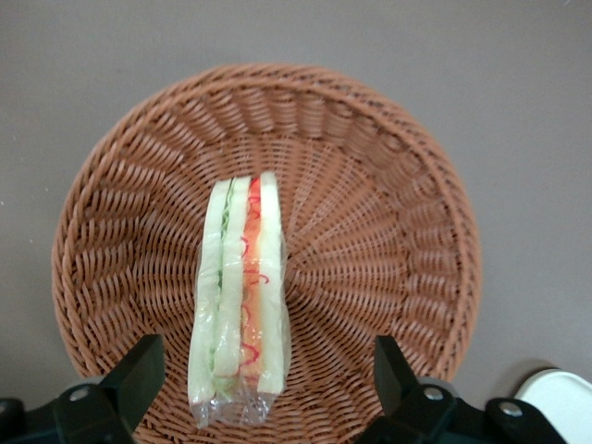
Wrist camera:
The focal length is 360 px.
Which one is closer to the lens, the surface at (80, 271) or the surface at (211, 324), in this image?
The surface at (211, 324) is closest.
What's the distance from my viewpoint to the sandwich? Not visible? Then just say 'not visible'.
19.7 centimetres.
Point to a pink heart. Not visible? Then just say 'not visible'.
not visible
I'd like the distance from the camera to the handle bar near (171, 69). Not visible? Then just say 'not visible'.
not visible
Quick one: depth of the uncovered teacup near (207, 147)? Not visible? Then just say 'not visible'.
not visible
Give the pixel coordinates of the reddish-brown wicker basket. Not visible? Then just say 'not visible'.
(388, 213)
